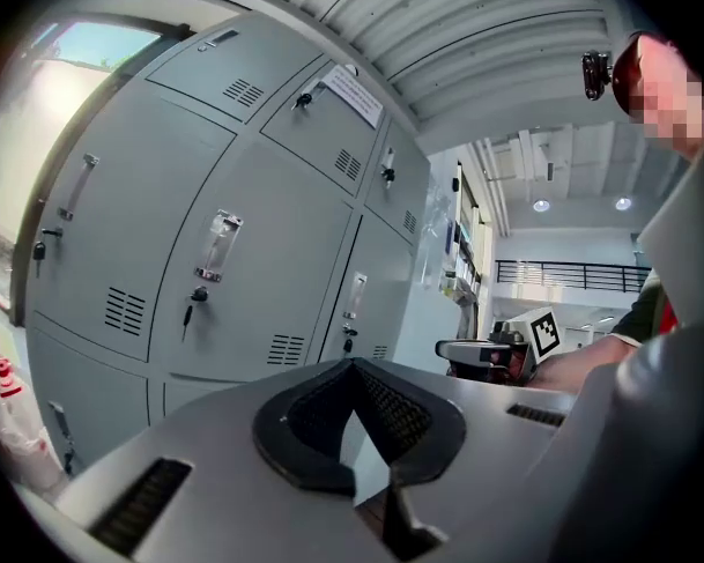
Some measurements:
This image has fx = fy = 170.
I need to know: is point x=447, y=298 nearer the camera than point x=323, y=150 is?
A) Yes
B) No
B
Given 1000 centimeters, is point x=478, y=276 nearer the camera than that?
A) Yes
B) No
A
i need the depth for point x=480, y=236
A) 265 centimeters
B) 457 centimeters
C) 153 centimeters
B
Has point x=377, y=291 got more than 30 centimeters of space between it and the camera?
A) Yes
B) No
A
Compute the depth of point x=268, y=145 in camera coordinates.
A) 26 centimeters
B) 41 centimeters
A
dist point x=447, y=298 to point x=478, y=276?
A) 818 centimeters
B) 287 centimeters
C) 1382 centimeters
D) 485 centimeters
D
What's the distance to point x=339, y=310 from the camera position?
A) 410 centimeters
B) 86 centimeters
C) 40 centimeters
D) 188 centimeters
C
